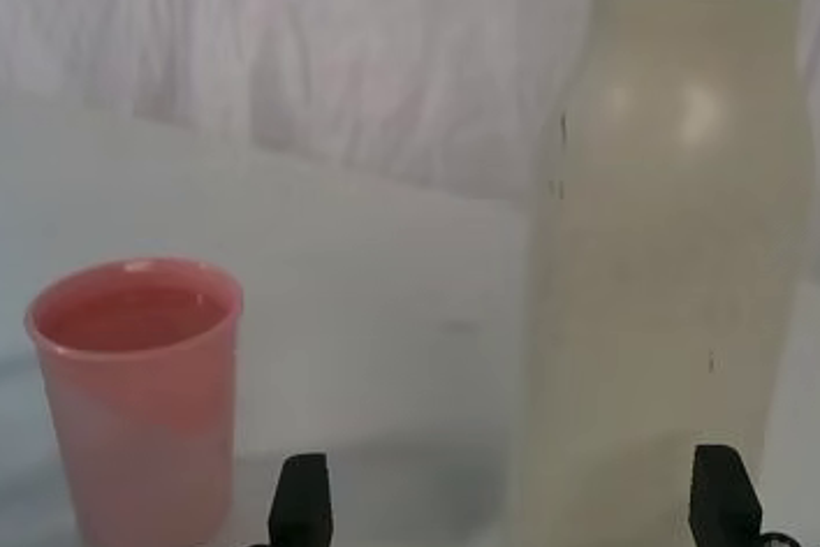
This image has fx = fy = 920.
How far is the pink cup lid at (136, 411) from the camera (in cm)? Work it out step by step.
True size: about 5.6 cm
Edges: (56, 431), (234, 387)
Apparent size = sqrt((234 - 56)^2 + (431 - 387)^2) = 183 px
Distance from the camera = focal length * true size / apparent size = 920 * 5.6 / 183 = 28.2 cm
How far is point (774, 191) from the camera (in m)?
0.199
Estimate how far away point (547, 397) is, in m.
0.224
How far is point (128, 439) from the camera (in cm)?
28.1
